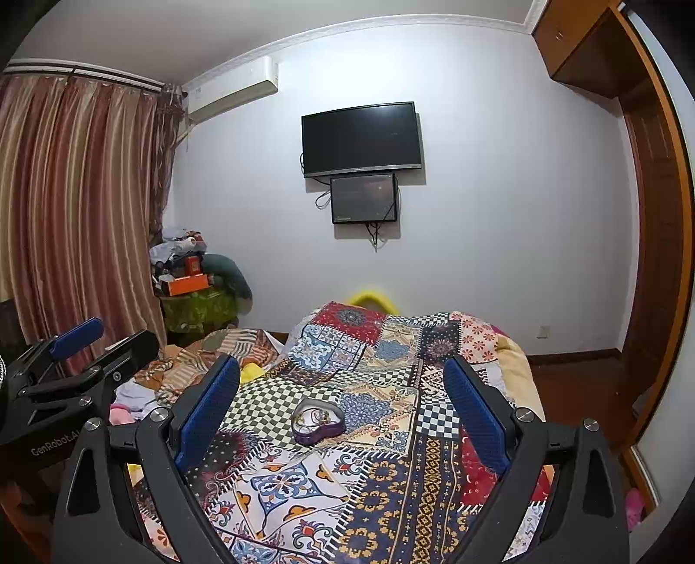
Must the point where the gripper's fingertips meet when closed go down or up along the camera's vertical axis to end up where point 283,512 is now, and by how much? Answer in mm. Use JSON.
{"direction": "down", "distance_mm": 238}

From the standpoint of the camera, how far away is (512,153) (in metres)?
1.24

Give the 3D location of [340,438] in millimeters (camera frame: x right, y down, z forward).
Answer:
(4, 273, 431)

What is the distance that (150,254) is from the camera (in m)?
1.71

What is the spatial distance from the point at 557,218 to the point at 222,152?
2.44 m

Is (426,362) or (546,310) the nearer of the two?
(426,362)

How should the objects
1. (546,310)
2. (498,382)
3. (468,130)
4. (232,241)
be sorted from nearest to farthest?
(498,382)
(468,130)
(546,310)
(232,241)

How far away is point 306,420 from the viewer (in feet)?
1.52

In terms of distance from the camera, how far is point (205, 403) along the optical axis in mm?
81

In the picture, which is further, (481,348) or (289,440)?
(481,348)

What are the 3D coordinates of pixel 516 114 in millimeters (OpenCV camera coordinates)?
(1117, -1089, 1149)

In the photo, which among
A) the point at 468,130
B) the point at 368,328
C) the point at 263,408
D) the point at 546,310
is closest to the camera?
the point at 263,408

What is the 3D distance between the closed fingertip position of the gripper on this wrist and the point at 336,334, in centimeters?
76.7

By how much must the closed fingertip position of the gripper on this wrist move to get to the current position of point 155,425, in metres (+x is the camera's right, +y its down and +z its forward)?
(-0.062, 0.009, -0.065)

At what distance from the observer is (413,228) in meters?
1.54

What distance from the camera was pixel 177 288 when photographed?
1513mm

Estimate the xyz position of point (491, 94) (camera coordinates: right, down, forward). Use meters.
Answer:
(0.970, -1.222, 1.163)

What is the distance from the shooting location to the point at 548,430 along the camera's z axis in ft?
0.20

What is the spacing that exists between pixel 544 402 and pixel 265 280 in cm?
205.6

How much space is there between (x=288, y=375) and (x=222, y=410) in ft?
1.96

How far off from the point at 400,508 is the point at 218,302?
182.0cm

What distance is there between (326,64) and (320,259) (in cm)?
142.7

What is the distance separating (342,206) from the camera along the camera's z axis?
5.117 ft

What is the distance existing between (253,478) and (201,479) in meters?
0.10

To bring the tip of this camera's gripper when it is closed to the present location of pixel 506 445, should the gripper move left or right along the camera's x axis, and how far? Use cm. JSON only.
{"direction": "right", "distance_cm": 5.4}

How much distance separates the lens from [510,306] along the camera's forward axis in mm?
1463

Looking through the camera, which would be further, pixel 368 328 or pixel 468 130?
pixel 468 130
